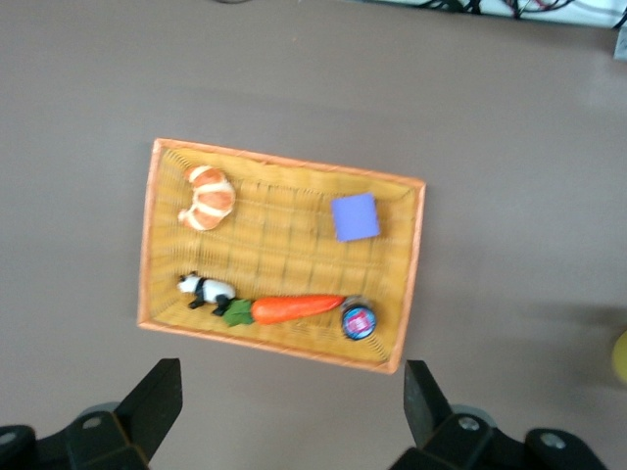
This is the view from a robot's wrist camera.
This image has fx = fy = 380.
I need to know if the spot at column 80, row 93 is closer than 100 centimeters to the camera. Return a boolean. true
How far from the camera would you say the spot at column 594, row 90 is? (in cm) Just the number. 57.1
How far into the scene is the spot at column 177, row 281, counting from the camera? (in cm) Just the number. 61.6
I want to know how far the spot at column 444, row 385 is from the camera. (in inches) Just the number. 24.4
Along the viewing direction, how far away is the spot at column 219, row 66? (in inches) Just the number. 23.5
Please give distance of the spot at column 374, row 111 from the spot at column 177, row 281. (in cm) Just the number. 41.5
